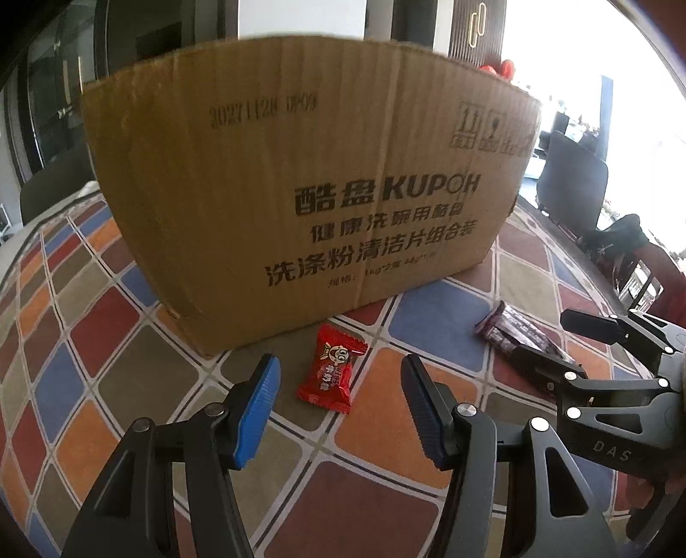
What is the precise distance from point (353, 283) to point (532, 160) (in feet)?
10.597

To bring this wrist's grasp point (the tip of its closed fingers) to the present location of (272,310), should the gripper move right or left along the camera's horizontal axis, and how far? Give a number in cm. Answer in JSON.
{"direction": "left", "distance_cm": 3.4}

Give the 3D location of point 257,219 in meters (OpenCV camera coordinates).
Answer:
(-0.030, -0.026, 0.090)

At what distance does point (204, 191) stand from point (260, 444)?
118mm

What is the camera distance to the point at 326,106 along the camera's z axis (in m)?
0.068

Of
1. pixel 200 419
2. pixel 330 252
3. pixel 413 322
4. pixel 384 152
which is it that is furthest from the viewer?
pixel 413 322

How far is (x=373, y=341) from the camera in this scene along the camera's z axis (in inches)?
6.25

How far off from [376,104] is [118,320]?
223 mm

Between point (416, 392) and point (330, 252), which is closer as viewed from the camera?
point (416, 392)

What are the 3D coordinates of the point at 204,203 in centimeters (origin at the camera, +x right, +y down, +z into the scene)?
(-4.5, -2.9, 7.5)

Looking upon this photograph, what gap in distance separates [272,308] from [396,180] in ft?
0.281

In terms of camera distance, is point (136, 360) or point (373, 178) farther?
point (136, 360)

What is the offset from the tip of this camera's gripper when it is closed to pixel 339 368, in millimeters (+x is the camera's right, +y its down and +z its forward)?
(0, 4, 1)

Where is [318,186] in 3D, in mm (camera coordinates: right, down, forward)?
(-8, -38, 91)

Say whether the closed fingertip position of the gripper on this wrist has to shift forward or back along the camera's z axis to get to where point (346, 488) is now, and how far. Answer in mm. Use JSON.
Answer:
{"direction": "back", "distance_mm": 29}

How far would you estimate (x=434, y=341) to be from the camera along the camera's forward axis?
16.0 centimetres

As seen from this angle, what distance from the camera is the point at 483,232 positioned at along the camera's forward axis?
16.5 cm

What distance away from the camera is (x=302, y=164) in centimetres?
8.1

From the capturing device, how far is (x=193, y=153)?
0.061m

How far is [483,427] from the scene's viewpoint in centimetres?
6.4

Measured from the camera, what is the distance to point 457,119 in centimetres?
8.7

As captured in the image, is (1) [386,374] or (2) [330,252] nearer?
(2) [330,252]

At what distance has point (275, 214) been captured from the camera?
0.092 meters

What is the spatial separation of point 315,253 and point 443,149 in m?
0.075

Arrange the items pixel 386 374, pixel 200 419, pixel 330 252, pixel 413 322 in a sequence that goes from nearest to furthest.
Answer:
pixel 200 419, pixel 330 252, pixel 386 374, pixel 413 322

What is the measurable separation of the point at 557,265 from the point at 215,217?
0.323 metres

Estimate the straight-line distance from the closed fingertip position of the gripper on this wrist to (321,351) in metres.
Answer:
0.012
